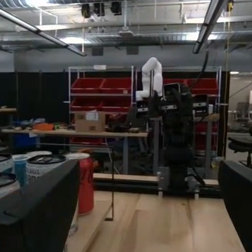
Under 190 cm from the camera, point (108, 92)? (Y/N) N
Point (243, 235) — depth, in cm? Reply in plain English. From the lens, point (243, 235) is about 9 cm away.
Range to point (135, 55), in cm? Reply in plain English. In camera coordinates, point (135, 55) has a depth of 512 cm.
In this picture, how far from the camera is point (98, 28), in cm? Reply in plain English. From the viewpoint of this photo, point (98, 28) is 485 cm away.
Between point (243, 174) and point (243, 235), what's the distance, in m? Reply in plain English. The 3D distance between point (243, 174) and point (243, 235) comes to 0.02 m.
